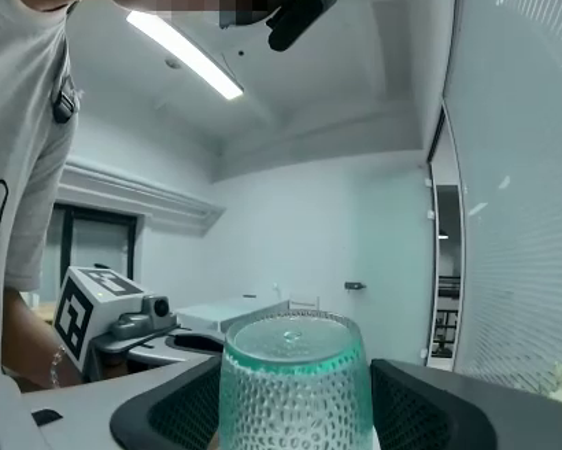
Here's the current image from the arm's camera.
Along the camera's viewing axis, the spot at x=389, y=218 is 2.0 m out.
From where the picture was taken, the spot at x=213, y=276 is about 3.0 m away.
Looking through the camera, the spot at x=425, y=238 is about 1.8 m away.
